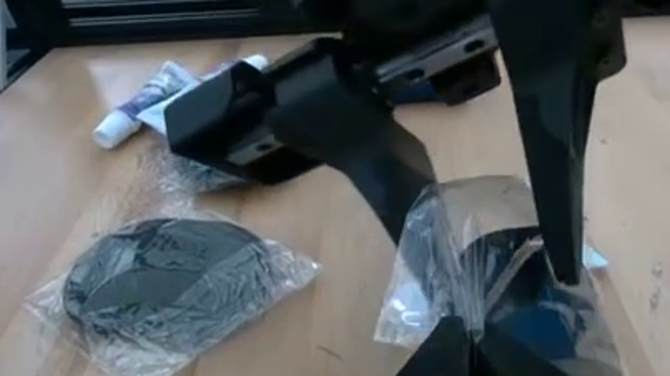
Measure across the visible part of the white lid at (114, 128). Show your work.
True size ≈ 2.7 cm
Endpoints: (96, 143), (129, 117)
Size in the image = √((129 - 96)² + (143 - 117)²) = 42 px
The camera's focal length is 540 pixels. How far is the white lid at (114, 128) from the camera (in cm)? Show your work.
Distance from the camera = focal length × true size / size in the image = 540 × 2.7 / 42 = 34.7 cm
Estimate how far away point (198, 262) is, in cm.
26.0
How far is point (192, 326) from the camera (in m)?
0.234
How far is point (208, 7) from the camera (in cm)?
51.0
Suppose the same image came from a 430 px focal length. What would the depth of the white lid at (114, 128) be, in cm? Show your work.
Distance from the camera = focal length × true size / size in the image = 430 × 2.7 / 42 = 27.6 cm
